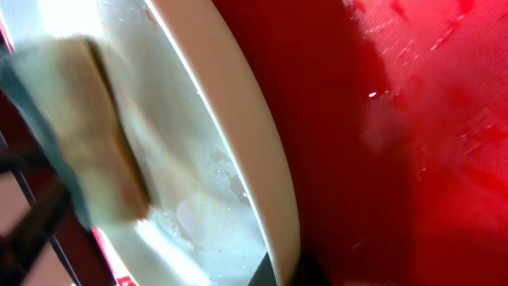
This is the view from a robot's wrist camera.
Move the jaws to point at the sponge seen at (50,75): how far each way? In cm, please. left: 8.8, then up: 4.9
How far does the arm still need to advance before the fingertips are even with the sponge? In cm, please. 4.0
